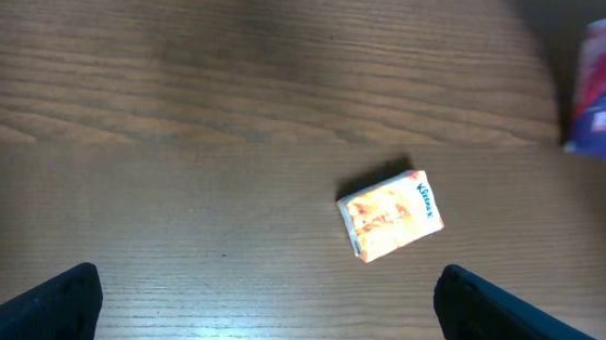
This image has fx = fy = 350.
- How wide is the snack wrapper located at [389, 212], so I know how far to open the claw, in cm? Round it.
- roughly 5 centimeters
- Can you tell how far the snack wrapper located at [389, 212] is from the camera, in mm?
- 284 millimeters.
